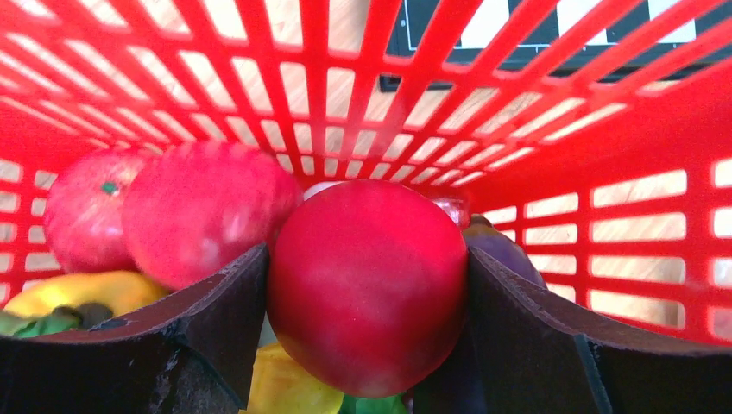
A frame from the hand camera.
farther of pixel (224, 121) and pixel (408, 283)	pixel (224, 121)
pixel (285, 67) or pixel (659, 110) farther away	pixel (285, 67)
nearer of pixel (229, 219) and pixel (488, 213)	pixel (229, 219)
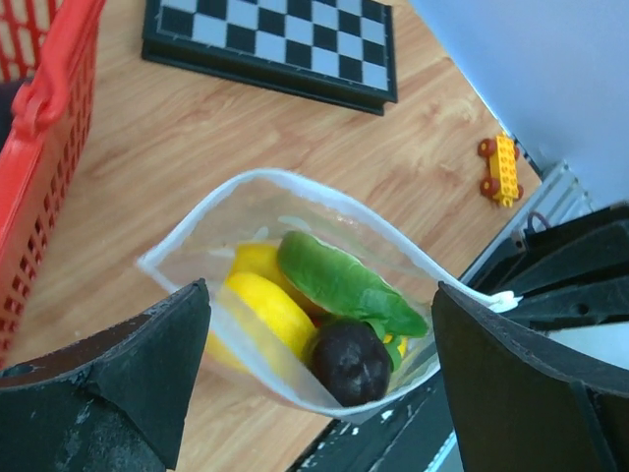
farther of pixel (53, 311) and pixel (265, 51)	pixel (265, 51)
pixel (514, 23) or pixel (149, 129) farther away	pixel (514, 23)
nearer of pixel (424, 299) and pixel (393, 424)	pixel (424, 299)
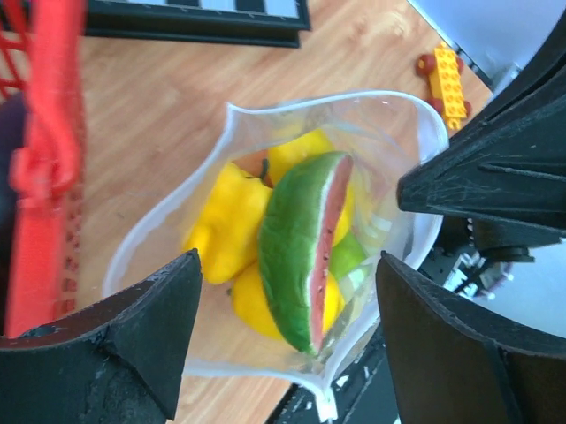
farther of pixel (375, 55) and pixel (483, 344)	pixel (375, 55)
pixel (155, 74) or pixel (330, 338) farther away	pixel (155, 74)
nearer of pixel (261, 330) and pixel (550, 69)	pixel (550, 69)
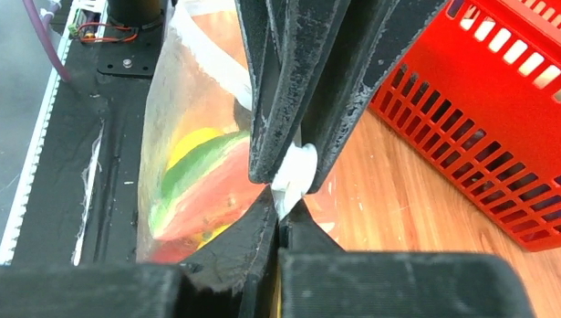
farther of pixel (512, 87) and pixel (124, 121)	pixel (124, 121)
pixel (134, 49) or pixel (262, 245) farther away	pixel (134, 49)
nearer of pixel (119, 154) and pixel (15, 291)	pixel (15, 291)
